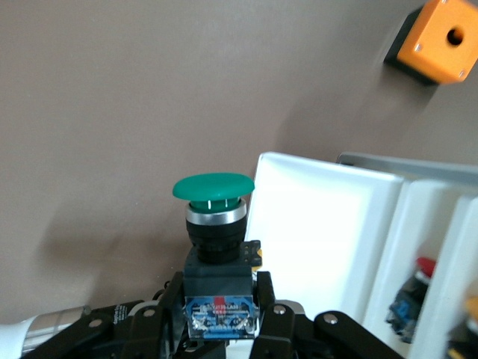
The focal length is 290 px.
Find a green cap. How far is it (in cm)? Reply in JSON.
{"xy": [211, 192], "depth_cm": 13.5}
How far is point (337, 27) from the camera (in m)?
0.381
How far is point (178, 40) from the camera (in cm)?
37.1
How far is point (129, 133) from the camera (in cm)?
38.8
